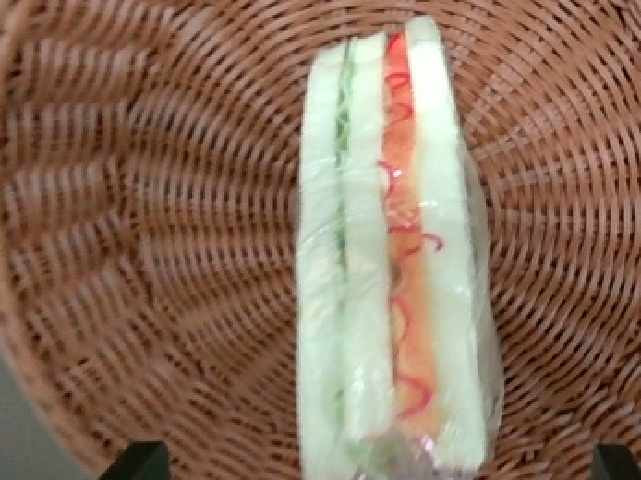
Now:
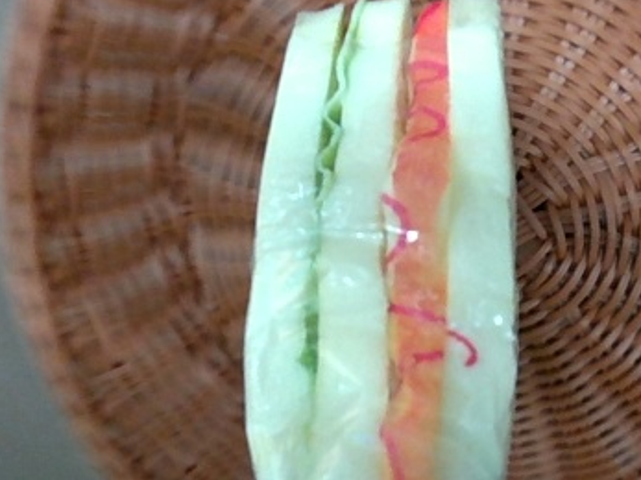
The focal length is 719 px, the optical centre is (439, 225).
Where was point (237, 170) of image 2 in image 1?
[176, 183]
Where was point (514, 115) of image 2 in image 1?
hidden
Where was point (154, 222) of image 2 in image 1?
[105, 234]
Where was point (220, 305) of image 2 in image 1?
[168, 305]
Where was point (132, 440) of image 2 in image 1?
[100, 426]
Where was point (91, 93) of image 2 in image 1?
[43, 124]
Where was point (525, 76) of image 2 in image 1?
hidden
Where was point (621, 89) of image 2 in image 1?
[493, 91]
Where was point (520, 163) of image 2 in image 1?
hidden
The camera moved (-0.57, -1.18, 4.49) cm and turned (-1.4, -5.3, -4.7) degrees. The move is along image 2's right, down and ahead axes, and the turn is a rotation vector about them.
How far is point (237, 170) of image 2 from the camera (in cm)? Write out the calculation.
In image 1: (176, 183)
Lens distortion: small
With the camera's turn undone = (176, 183) rotated by (1.4, 5.3, 4.7) degrees = (253, 149)
Parallax in y = 149 - 170 = -21 px
Pixels from centre = 149 - 225 = -76 px
Depth = (focal length * move down - pixels from centre * move ahead) / parallax = (719 * (-1.18) - (-76) * 4.49) / (-21) = (-848.42 - (-341.24)) / (-21) = -507.18 / (-21) = 24.2 cm
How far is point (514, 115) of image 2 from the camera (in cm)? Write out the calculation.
In image 1: hidden, so can't triangulate
Depth by eye ≈ 23.0 cm
